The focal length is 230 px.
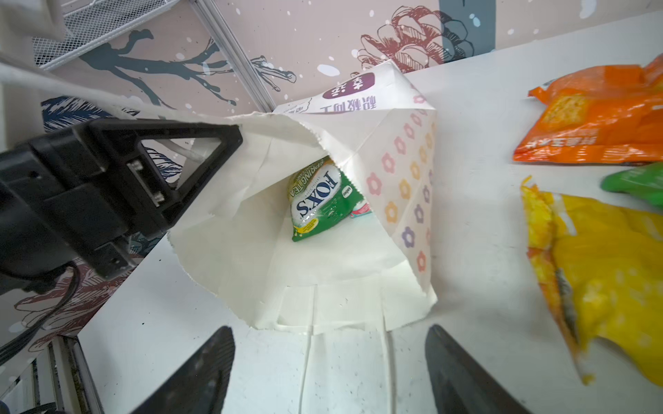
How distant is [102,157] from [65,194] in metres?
0.021

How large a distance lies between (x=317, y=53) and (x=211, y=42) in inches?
12.43

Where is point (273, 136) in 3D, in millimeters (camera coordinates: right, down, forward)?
(-46, -52, 191)

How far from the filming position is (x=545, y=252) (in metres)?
0.160

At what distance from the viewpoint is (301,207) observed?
31.8cm

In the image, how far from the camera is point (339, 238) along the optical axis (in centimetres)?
29.9

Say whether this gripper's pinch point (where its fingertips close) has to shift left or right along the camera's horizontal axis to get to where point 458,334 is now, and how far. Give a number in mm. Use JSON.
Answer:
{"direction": "right", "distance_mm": 105}

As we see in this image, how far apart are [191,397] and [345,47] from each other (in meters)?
0.640

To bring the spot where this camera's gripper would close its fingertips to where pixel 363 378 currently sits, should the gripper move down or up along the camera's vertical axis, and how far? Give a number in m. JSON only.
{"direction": "down", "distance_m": 0.090}

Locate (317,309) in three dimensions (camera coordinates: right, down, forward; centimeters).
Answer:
(-1.3, 10.9, 25.6)

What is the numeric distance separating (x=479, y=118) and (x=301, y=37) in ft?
1.566

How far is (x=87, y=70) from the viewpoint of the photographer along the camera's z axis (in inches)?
18.54

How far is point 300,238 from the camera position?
32.1cm

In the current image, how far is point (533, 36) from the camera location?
0.397 metres

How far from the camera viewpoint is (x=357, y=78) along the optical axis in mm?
309

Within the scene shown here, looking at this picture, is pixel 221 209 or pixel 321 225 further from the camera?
pixel 321 225

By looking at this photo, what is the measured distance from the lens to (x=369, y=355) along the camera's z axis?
209mm

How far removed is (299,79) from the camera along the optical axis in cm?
67.9

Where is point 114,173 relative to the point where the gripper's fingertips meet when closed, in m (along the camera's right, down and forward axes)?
(-0.115, -0.066, 0.028)

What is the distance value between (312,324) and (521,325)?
0.183 metres

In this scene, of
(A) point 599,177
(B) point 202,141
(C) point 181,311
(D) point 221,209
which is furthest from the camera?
(C) point 181,311

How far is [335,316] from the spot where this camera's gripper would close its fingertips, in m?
0.159

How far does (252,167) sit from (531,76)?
414 mm

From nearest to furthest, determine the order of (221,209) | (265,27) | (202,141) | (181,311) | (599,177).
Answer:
(202,141)
(221,209)
(599,177)
(181,311)
(265,27)

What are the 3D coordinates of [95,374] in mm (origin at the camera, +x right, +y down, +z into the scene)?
(-354, 239, 350)

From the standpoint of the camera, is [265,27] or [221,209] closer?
[221,209]

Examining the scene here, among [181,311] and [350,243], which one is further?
[181,311]
